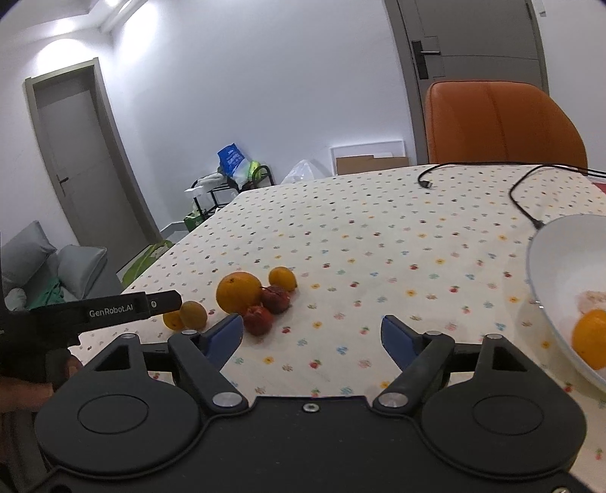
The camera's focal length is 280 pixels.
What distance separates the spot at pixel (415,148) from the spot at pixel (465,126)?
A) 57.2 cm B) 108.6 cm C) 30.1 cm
B) 108.6 cm
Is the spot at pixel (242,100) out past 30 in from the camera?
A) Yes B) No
A) Yes
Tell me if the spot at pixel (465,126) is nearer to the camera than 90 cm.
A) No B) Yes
B) Yes
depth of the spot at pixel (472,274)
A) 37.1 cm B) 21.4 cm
B) 21.4 cm
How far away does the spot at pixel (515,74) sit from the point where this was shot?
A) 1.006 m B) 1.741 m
A) 1.006 m
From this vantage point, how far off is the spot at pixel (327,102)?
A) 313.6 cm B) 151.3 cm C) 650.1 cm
B) 151.3 cm
